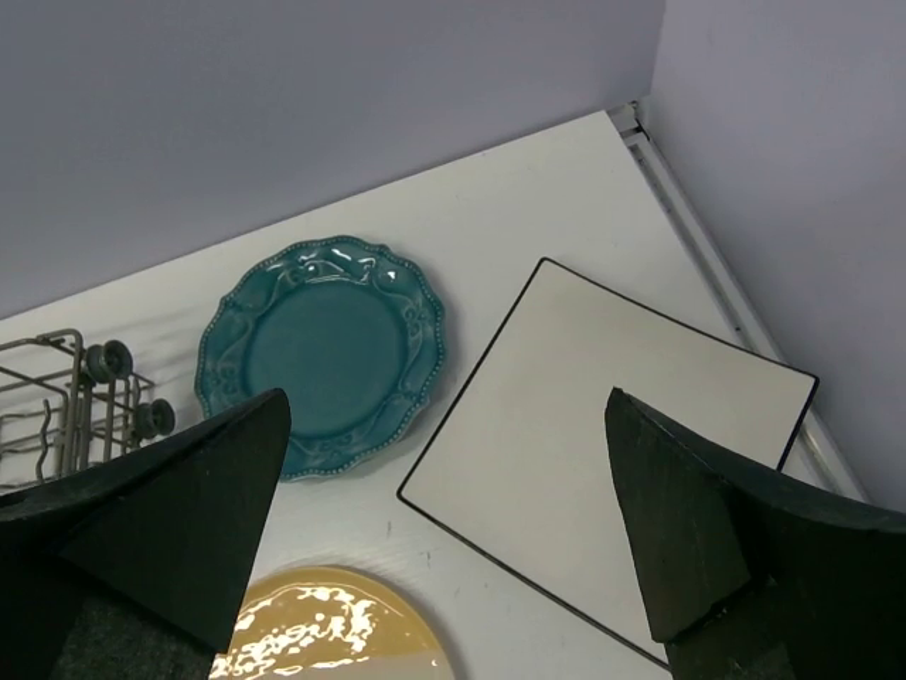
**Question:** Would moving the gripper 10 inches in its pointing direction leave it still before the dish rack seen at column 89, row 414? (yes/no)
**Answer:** No.

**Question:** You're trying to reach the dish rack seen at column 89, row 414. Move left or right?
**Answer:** Left.

